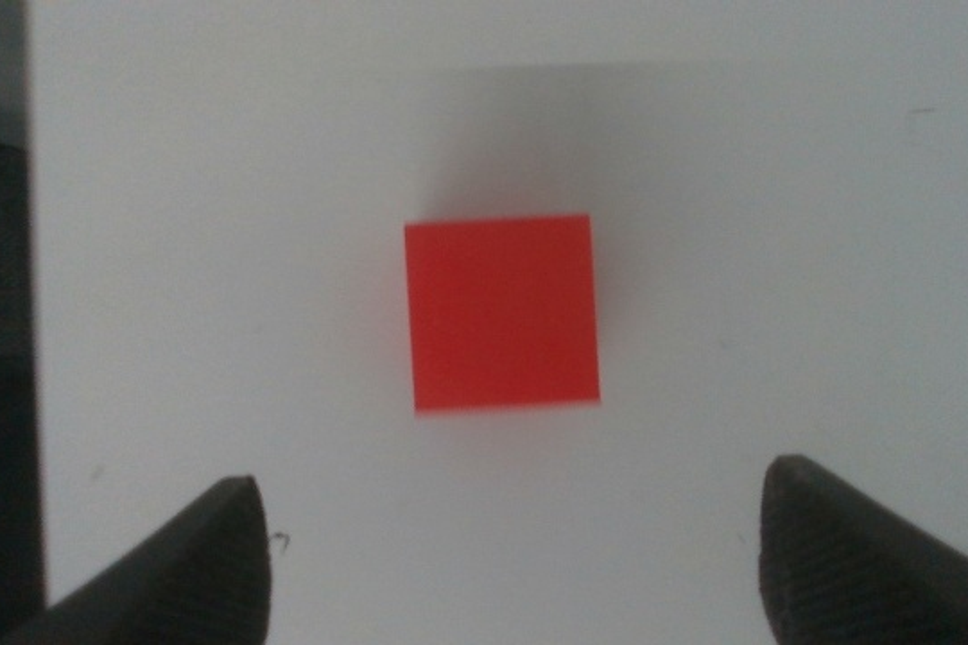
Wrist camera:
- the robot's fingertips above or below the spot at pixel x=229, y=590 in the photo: above
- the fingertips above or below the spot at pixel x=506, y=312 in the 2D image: below
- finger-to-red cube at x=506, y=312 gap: 93 millimeters
